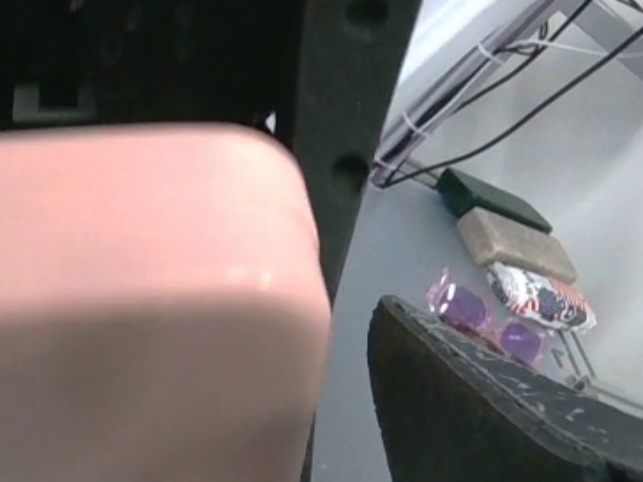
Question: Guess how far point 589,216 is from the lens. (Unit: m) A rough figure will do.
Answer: Maybe 1.30 metres.

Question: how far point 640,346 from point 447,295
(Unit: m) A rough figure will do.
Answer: Roughly 0.98 metres.

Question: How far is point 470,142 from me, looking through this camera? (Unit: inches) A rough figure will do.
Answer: Around 38 inches.

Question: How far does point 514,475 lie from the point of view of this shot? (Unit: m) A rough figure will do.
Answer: I'd estimate 0.09 metres.

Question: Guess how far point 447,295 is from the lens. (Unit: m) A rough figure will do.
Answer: It's about 0.79 metres away.

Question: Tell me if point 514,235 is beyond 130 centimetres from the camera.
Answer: No.

